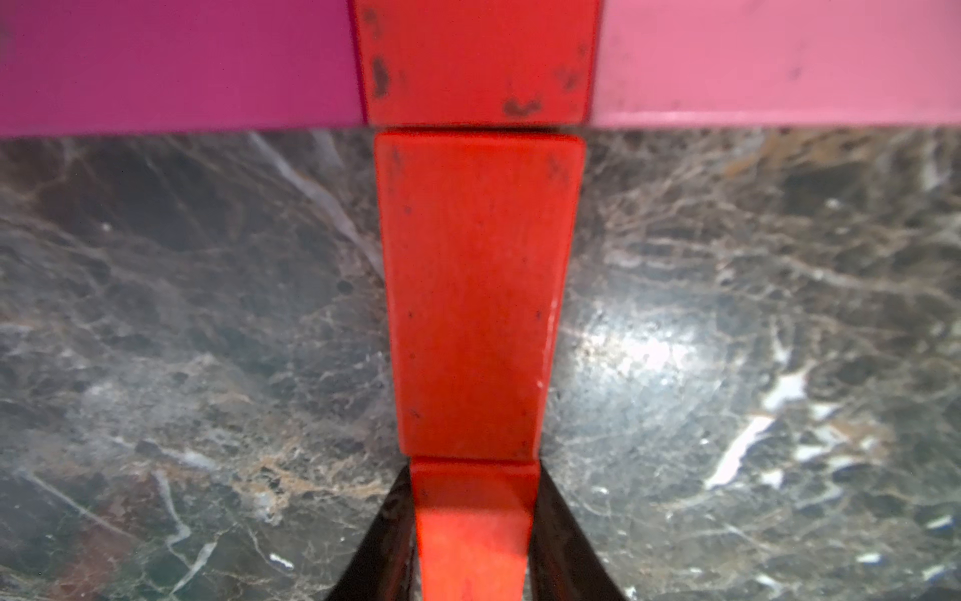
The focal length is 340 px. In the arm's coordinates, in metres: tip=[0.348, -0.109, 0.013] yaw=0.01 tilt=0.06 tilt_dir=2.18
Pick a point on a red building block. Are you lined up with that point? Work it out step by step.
Red building block: pixel (474, 526)
Going straight down, the gripper lands at: (472, 481)
Gap right in the picture ~ 0.000 m
Gap up in the picture ~ 0.003 m
Picture right, in the arm's axes = (cos(yaw), sin(yaw)) = (cos(0.01), sin(0.01)) = (1.000, 0.010)
Picture up, in the arm's axes = (-sin(yaw), cos(yaw)) = (-0.010, 1.000)
Move = gap right * picture right + gap up * picture up = 0.000 * (1.000, 0.010) + 0.003 * (-0.010, 1.000) = (0.000, 0.003) m
Target = tip + move = (0.348, -0.109) + (0.000, 0.003) = (0.348, -0.106) m
Length of the move = sqrt(0.000**2 + 0.003**2) = 0.003 m
Lined up (within 0.02 m)? 0.003 < 0.02, so yes
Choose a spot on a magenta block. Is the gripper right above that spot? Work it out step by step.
Magenta block: pixel (176, 62)
Going straight down, the gripper lands at: (472, 481)
Gap right in the picture ~ -0.038 m
Gap up in the picture ~ 0.093 m
Picture right, in the arm's axes = (cos(yaw), sin(yaw)) = (cos(0.01), sin(0.01)) = (1.000, 0.010)
Picture up, in the arm's axes = (-sin(yaw), cos(yaw)) = (-0.010, 1.000)
Move = gap right * picture right + gap up * picture up = -0.038 * (1.000, 0.010) + 0.093 * (-0.010, 1.000) = (-0.039, 0.093) m
Target = tip + move = (0.348, -0.109) + (-0.039, 0.093) = (0.309, -0.016) m
Length of the move = sqrt((-0.039)**2 + 0.093**2) = 0.101 m
Lined up (within 0.02 m)? 0.101 >= 0.02, so no
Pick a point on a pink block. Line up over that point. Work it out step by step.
Pink block: pixel (779, 57)
Going straight down, the gripper lands at: (472, 481)
Gap right in the picture ~ 0.038 m
Gap up in the picture ~ 0.093 m
Picture right, in the arm's axes = (cos(yaw), sin(yaw)) = (cos(0.01), sin(0.01)) = (1.000, 0.010)
Picture up, in the arm's axes = (-sin(yaw), cos(yaw)) = (-0.010, 1.000)
Move = gap right * picture right + gap up * picture up = 0.038 * (1.000, 0.010) + 0.093 * (-0.010, 1.000) = (0.037, 0.093) m
Target = tip + move = (0.348, -0.109) + (0.037, 0.093) = (0.385, -0.016) m
Length of the move = sqrt(0.037**2 + 0.093**2) = 0.100 m
Lined up before moving (within 0.02 m)? 0.100 >= 0.02, so no
